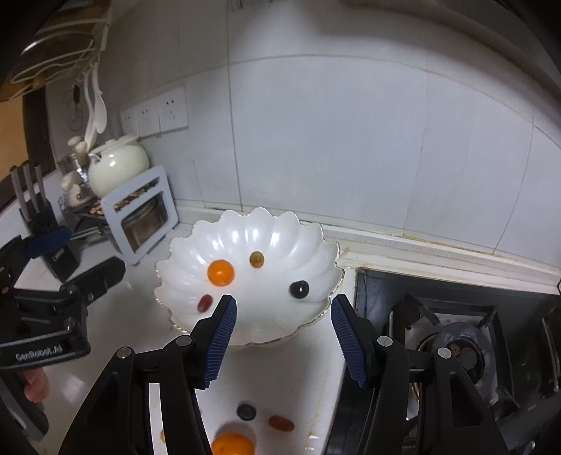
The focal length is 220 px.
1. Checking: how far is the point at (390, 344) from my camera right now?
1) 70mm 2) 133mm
1)
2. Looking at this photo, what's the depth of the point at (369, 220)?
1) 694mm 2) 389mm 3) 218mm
2)
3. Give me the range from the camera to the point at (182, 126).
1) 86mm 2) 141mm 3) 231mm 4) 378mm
4)
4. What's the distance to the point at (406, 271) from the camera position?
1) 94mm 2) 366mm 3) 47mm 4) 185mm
2)
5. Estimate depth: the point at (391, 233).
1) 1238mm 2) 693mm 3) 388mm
3)
